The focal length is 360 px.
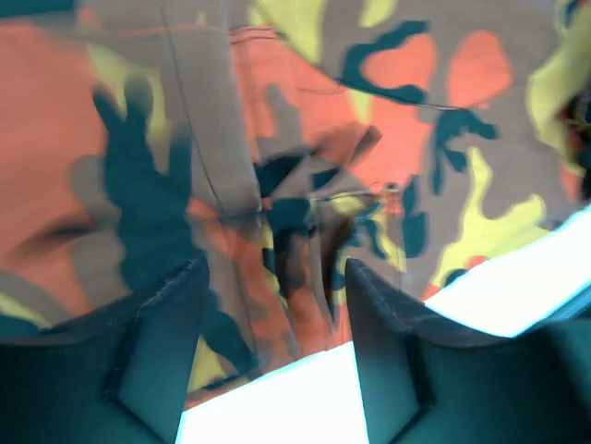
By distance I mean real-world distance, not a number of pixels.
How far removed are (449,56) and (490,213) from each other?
0.403 ft

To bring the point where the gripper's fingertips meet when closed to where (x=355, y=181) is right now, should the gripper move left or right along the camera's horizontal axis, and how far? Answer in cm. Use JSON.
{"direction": "right", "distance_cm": 4.6}

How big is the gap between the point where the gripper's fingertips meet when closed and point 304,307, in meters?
0.071

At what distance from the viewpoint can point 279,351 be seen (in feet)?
0.712

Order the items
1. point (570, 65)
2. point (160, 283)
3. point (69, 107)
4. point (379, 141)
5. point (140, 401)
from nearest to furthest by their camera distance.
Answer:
point (140, 401) < point (160, 283) < point (69, 107) < point (379, 141) < point (570, 65)

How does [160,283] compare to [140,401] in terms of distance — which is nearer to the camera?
[140,401]

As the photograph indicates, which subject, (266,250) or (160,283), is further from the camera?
(266,250)

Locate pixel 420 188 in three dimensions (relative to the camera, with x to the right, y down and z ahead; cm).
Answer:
(8.9, -2.5, 24.2)

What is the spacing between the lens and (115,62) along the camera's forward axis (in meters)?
0.160

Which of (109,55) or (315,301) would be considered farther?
(315,301)

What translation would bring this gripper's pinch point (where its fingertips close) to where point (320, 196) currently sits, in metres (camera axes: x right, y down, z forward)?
(0.024, -0.033, 0.058)

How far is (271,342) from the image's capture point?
21.3 centimetres

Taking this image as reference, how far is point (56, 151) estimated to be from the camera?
0.510ft

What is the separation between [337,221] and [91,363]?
0.163 metres

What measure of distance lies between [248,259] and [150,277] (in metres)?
0.051

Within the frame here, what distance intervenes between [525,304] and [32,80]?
0.447m

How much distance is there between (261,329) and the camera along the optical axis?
0.208 meters

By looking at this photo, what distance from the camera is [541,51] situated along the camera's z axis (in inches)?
10.44

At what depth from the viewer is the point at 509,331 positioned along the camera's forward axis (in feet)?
1.228

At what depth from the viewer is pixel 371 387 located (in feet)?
0.336

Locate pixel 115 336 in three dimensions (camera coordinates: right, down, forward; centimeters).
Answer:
(-3.5, 2.3, 7.3)

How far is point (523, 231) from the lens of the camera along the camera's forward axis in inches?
12.11

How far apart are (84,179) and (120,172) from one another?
0.016m

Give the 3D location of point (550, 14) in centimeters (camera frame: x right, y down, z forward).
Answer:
(18.8, -15.1, 25.8)

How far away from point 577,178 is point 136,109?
0.352 meters

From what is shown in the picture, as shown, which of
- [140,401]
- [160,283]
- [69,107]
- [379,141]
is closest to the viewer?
[140,401]

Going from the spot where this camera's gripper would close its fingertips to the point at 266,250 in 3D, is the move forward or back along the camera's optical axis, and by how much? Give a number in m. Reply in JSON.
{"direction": "forward", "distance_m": 0.049}
